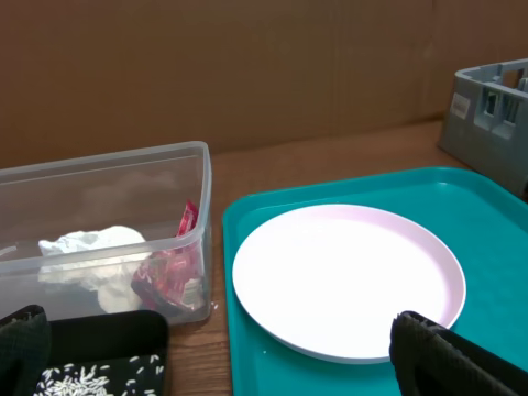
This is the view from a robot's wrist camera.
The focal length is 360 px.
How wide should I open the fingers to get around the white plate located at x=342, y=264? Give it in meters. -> 0.180 m
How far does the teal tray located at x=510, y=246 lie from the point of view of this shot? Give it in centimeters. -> 32.5 cm
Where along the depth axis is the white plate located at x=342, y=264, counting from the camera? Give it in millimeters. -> 332 mm
